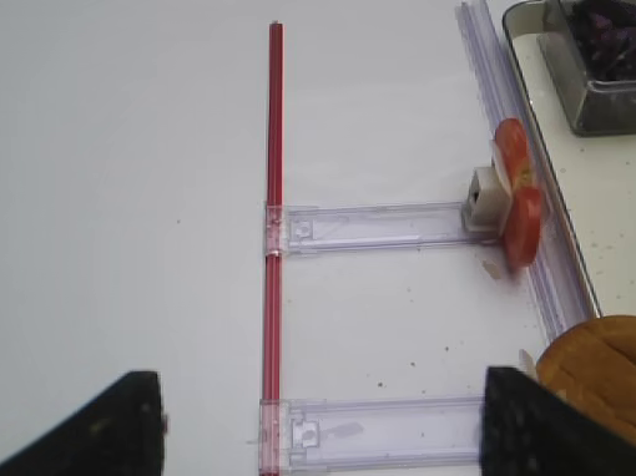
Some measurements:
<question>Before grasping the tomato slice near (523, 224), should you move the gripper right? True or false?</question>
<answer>True</answer>
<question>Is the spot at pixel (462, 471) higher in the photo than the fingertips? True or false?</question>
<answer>False</answer>
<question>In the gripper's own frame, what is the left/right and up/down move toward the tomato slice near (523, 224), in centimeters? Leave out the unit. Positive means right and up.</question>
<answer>11.6, -3.2</answer>
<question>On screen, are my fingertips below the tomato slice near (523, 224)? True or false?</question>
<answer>True</answer>
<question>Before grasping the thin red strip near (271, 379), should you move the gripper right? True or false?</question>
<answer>False</answer>
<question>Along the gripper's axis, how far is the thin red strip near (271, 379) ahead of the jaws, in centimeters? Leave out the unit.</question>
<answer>20.3</answer>
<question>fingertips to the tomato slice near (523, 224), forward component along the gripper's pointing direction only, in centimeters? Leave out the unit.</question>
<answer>22.6</answer>
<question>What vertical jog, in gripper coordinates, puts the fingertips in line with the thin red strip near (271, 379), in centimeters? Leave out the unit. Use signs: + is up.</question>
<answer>-11.7</answer>
